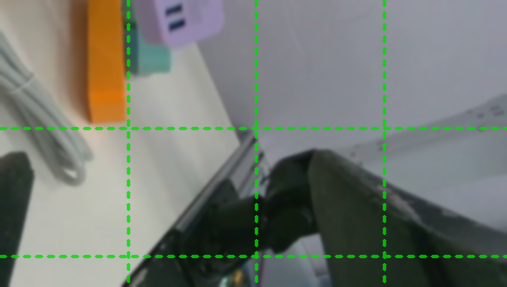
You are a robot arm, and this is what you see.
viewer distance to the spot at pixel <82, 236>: 37.1 cm
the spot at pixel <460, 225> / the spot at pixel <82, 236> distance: 32.9 cm
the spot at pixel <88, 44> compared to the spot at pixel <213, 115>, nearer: the spot at pixel <88, 44>
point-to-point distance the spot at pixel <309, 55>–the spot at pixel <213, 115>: 20.3 cm
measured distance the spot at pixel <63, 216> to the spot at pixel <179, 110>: 27.2 cm
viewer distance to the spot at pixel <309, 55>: 80.2 cm
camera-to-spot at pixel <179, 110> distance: 60.6 cm
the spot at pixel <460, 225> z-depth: 9.7 cm
